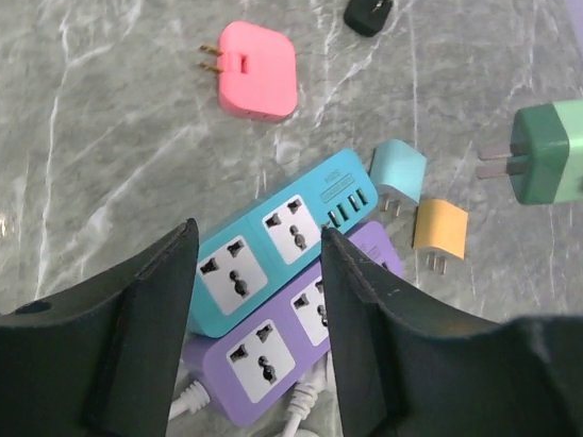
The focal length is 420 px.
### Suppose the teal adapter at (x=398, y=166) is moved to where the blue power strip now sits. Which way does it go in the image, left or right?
left

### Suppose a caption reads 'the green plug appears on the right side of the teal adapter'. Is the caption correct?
yes

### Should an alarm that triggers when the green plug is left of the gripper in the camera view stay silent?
yes

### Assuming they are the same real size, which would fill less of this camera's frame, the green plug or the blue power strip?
the blue power strip

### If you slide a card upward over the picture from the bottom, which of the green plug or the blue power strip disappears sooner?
the blue power strip

